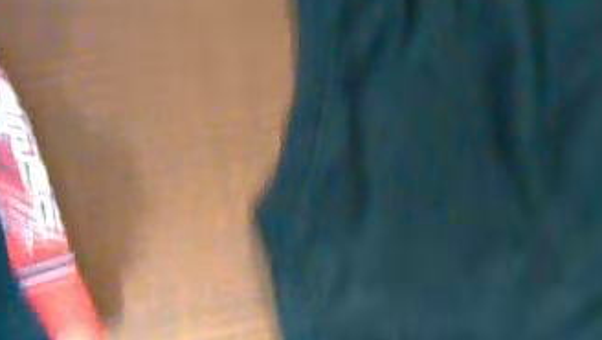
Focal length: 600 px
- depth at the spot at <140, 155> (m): 0.361
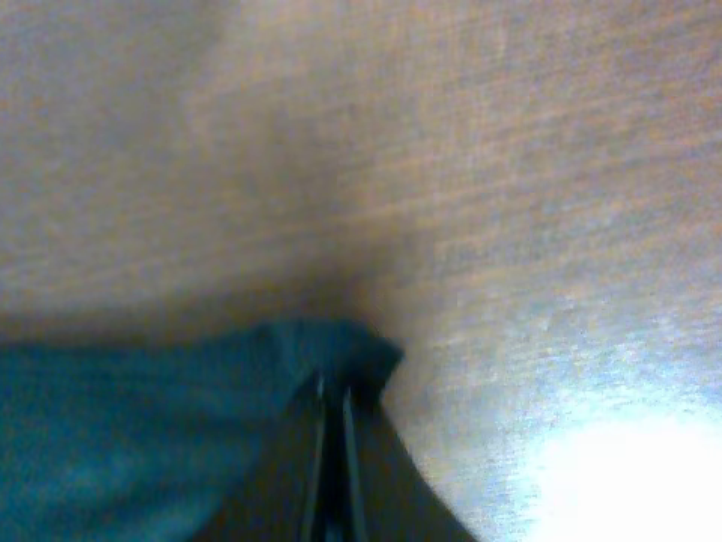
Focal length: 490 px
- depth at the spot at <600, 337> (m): 0.103
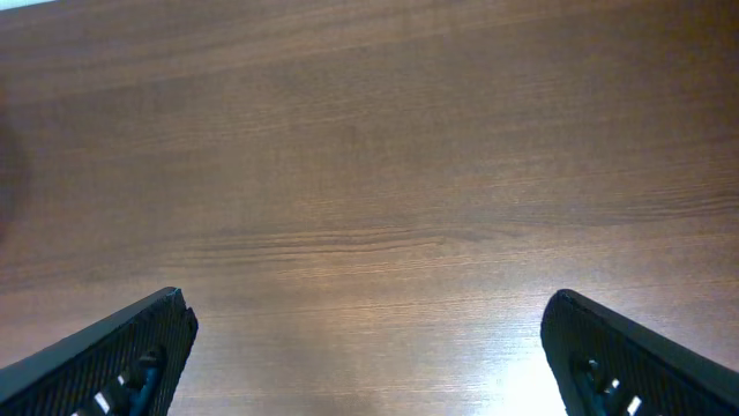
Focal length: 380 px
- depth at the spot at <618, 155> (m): 0.465
